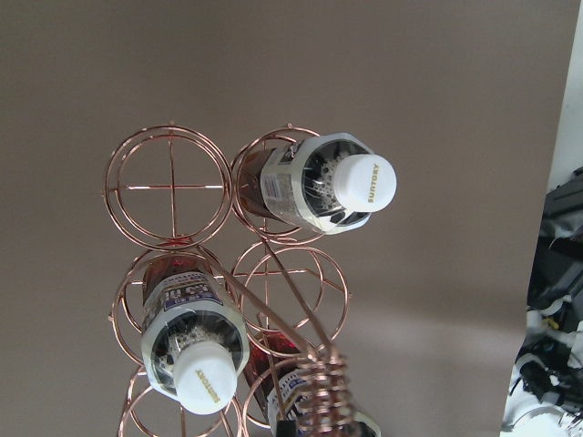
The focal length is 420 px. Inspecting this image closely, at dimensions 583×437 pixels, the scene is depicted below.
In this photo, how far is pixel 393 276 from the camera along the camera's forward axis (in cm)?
59.8

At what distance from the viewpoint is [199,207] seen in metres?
0.546

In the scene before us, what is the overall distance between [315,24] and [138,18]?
231 mm

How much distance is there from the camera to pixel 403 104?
597 millimetres

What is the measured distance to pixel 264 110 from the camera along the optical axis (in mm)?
572

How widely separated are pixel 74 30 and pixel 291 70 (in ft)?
0.890

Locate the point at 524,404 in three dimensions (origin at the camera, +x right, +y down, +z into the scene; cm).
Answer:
(44.0, 34.8, 79.9)

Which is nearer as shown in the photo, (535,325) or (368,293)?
(368,293)

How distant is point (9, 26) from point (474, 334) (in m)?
0.731

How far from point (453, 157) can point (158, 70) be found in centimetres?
42.1

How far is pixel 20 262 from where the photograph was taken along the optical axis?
52.2 centimetres

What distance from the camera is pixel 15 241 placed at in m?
0.519

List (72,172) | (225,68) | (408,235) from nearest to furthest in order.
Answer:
(72,172), (225,68), (408,235)

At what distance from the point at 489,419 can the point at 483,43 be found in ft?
1.863

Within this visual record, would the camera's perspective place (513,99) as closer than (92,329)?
No

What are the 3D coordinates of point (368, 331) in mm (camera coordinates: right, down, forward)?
(107, 156, 595)

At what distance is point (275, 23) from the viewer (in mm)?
570

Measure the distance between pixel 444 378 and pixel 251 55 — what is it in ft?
1.760

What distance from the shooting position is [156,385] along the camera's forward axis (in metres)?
0.235

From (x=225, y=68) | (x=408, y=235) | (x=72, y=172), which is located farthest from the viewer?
(x=408, y=235)

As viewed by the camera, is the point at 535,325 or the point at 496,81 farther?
the point at 535,325

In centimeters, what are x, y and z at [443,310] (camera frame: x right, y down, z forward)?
(22.0, 13.1, 61.6)

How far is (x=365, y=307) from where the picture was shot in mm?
592
